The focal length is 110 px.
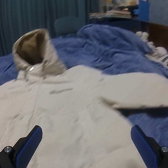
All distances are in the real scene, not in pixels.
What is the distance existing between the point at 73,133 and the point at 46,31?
505mm

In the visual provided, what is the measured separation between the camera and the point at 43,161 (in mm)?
161

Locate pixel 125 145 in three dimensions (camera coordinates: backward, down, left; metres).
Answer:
(-0.174, 0.117, -0.081)

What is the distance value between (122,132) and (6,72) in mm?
690

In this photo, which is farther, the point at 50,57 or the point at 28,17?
the point at 28,17

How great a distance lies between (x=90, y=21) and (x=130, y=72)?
200.5 cm

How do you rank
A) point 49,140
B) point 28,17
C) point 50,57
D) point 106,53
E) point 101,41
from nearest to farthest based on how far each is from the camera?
point 49,140, point 50,57, point 106,53, point 101,41, point 28,17

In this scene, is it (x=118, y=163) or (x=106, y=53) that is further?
(x=106, y=53)

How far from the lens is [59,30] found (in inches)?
50.45

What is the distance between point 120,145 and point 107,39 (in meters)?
0.73

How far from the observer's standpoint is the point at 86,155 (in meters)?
0.17

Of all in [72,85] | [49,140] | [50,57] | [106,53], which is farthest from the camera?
[106,53]

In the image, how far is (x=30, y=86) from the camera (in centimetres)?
43.2

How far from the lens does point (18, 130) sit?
0.774 feet

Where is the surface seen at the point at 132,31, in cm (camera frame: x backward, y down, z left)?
(-117.9, -68.8, -60.2)

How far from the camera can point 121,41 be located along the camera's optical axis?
69.5cm

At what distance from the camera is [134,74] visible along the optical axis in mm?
384

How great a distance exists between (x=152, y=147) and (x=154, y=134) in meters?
0.20

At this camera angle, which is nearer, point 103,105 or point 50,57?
point 103,105

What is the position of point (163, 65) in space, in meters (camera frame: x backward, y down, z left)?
(-0.625, -0.154, -0.567)

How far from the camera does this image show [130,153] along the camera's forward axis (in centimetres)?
15.7

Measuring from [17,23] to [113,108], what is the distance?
2.52 metres

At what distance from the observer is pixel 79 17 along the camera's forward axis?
6.383ft
